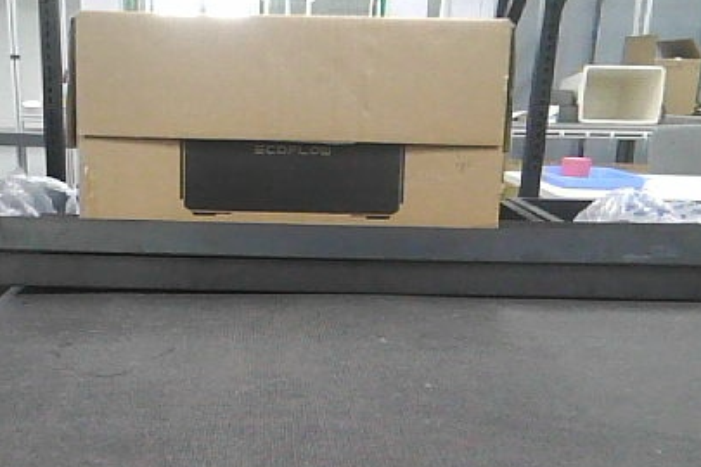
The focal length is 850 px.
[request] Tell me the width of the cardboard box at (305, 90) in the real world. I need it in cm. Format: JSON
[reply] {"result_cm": 21.2}
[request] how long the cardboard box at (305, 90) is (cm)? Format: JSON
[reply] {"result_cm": 45.3}
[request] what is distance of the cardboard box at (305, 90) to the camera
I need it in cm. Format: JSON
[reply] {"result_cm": 89.2}
